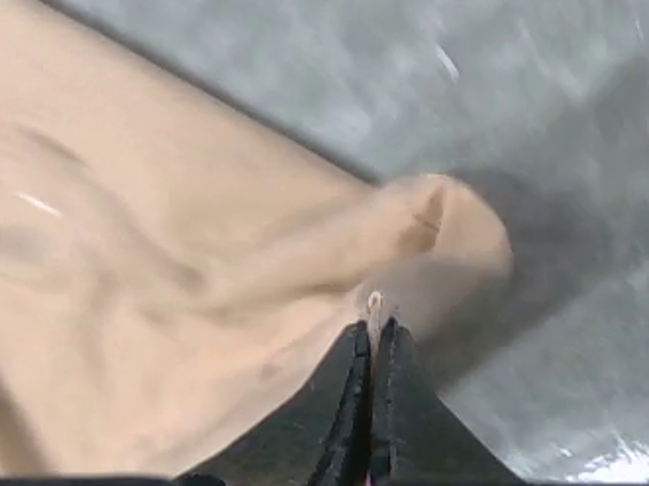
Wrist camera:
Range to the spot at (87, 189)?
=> Close to 386 millimeters.
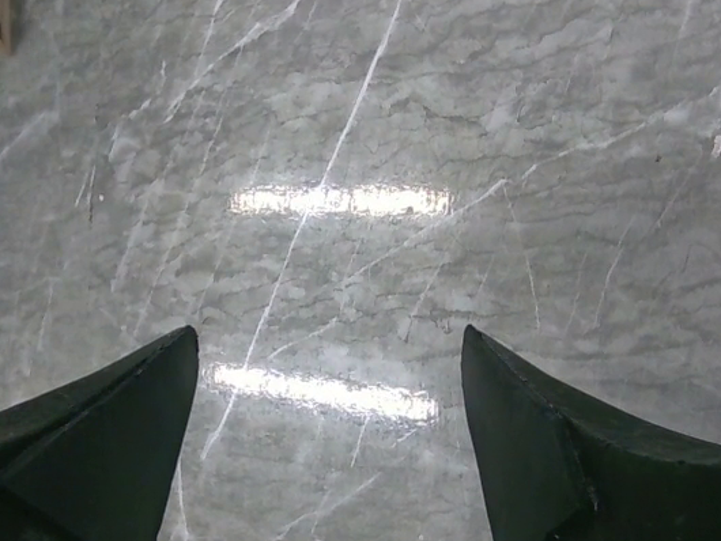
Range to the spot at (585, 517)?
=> Close to 71 millimeters.
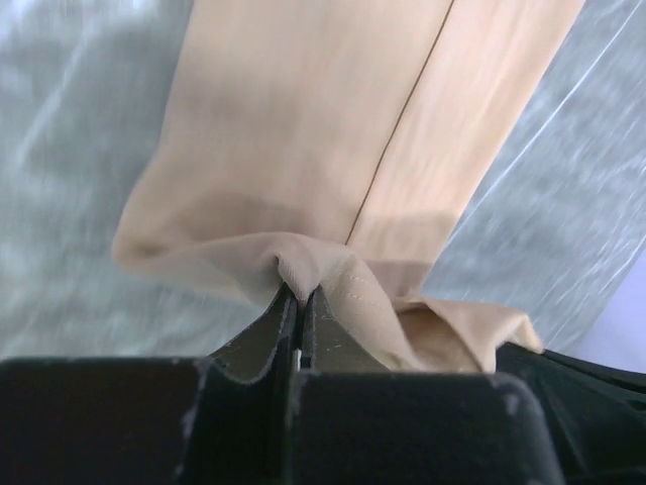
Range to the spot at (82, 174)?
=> Close to 160 millimeters.
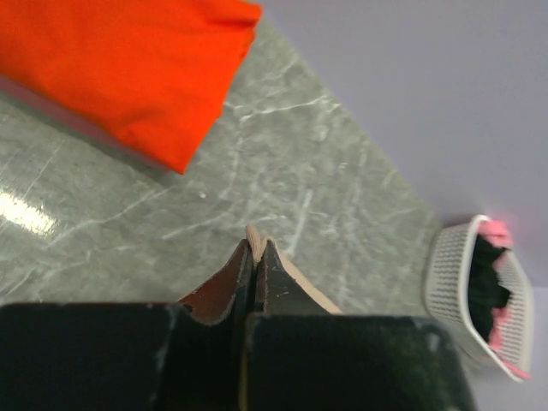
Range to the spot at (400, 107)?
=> Close to 516 millimeters.
